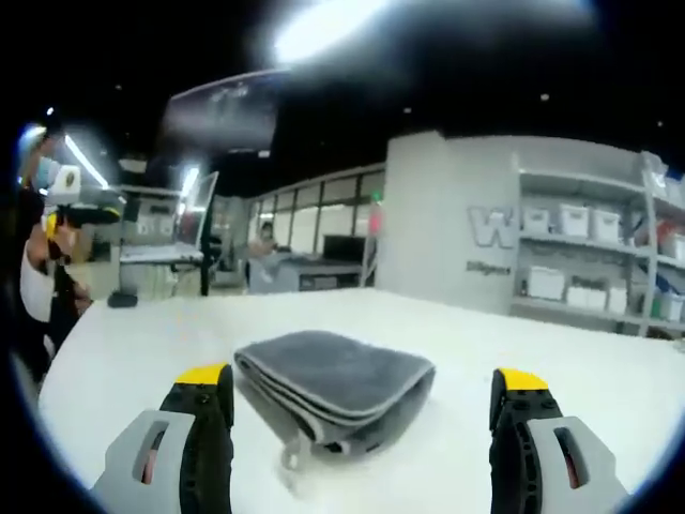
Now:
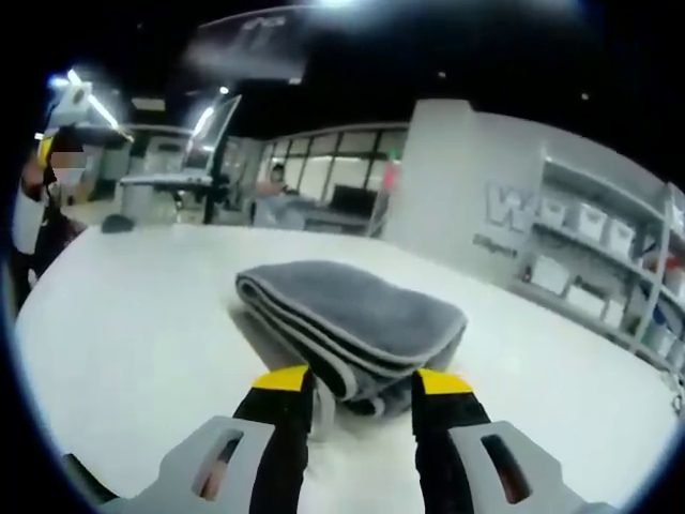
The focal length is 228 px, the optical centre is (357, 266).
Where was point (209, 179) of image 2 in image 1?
[200, 255]
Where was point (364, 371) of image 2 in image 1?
[330, 423]
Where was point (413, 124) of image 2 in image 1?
[389, 164]
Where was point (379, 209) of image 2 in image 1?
[369, 254]
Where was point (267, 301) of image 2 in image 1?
[259, 374]
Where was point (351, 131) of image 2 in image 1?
[332, 179]
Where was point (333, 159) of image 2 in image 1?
[319, 209]
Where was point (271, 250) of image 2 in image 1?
[264, 317]
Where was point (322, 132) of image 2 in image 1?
[305, 184]
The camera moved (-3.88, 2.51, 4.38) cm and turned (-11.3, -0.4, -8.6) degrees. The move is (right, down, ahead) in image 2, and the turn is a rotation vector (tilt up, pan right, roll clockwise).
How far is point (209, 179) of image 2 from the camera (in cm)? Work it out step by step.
Match in image 1: (200, 255)
Lens distortion: too large to triangulate
Depth: about 47.2 cm
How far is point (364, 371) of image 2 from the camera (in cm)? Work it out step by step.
Match in image 1: (330, 423)
Lens distortion: too large to triangulate
Depth: about 11.9 cm
